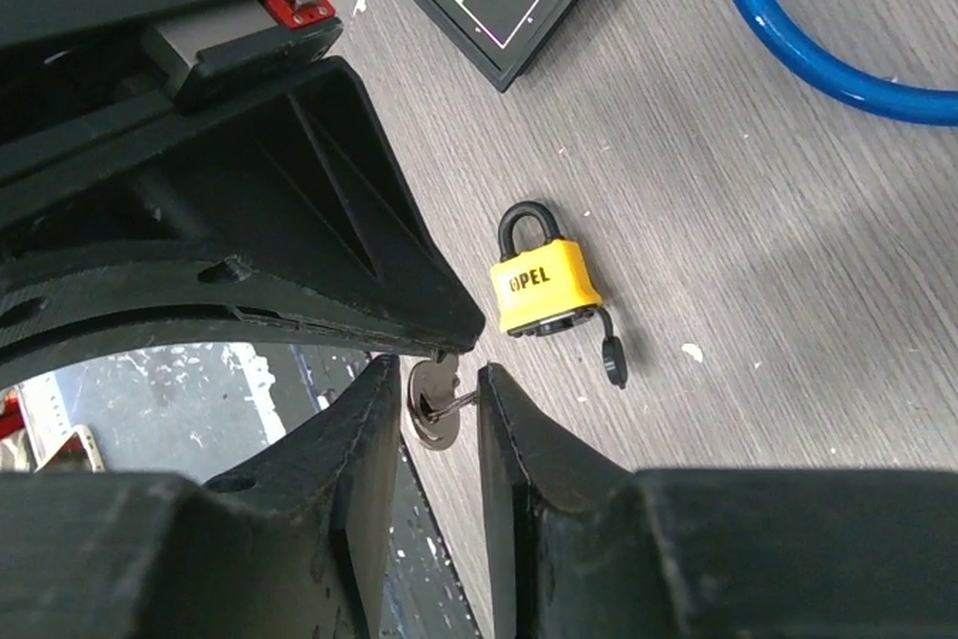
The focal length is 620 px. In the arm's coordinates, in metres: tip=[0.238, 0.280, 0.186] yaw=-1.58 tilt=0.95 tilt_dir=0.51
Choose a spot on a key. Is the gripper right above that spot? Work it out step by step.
Key: at (430, 412)
Spot straight below the gripper: (653, 308)
Error right in the image ≈ -0.005 m
Error up in the image ≈ -0.012 m
Image right, in the arm's axes = (cos(yaw), sin(yaw)) = (cos(-1.58), sin(-1.58)) = (-0.009, -1.000)
Image up, in the arm's axes = (-sin(yaw), cos(yaw)) = (1.000, -0.009)
Move = error right * image right + error up * image up = -0.005 * (-0.009, -1.000) + (-0.012) * (1.000, -0.009) = (-0.012, 0.005) m
Target = tip + move = (0.238, 0.280) + (-0.012, 0.005) = (0.226, 0.285) m
Distance to move = sqrt((-0.012)^2 + 0.005^2) = 0.013 m
Lined up (within 0.02 m)? 0.013 < 0.02, so yes
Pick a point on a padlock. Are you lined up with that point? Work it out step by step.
Padlock: at (541, 288)
Spot straight below the gripper: (653, 308)
Error right in the image ≈ -0.046 m
Error up in the image ≈ 0.008 m
Image right, in the arm's axes = (cos(yaw), sin(yaw)) = (cos(-1.58), sin(-1.58)) = (-0.009, -1.000)
Image up, in the arm's axes = (-sin(yaw), cos(yaw)) = (1.000, -0.009)
Move = error right * image right + error up * image up = -0.046 * (-0.009, -1.000) + 0.008 * (1.000, -0.009) = (0.008, 0.046) m
Target = tip + move = (0.238, 0.280) + (0.008, 0.046) = (0.246, 0.326) m
Distance to move = sqrt(0.008^2 + 0.046^2) = 0.047 m
Lined up (within 0.02 m)? 0.047 >= 0.02, so no
